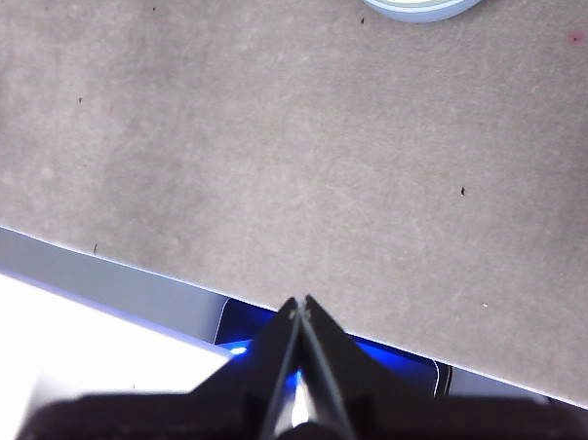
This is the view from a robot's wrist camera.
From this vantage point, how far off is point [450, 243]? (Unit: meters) That's 0.330 meters.
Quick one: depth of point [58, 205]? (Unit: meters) The depth is 0.464 meters.
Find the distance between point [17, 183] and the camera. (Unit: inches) The camera is 19.2 inches from point [17, 183].
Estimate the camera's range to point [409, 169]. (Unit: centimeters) The camera is 34.6 centimeters from point [409, 169].
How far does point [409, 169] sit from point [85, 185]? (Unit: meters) Straight line: 0.322 meters.
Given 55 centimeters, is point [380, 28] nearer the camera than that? yes
